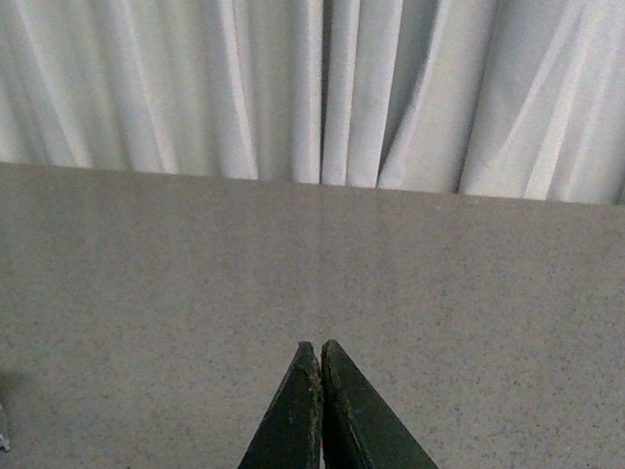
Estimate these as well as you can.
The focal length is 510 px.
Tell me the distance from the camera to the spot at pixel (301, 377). 0.085 metres
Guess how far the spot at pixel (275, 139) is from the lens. 0.668 metres
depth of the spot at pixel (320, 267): 0.520 metres
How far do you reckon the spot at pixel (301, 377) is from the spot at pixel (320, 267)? 0.435 metres
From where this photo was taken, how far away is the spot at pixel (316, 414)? 0.078 metres
